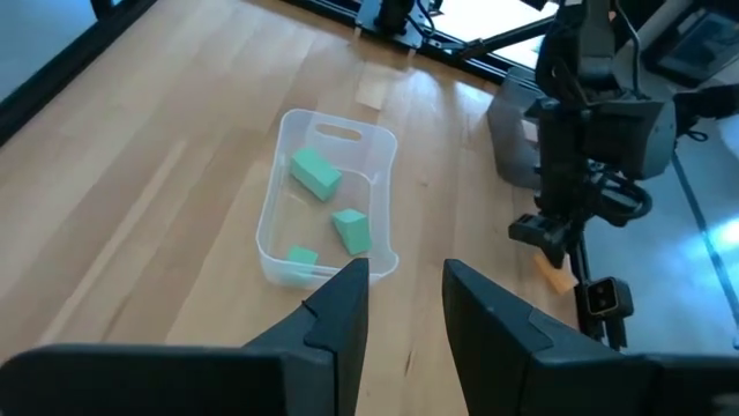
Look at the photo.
Estimate the camera's range to the white plastic tub at (296, 224).
Answer: 45.1 cm.
Is the white plastic tub at (296, 224) positioned to the left or right of the gripper in this frame?
Answer: Left.
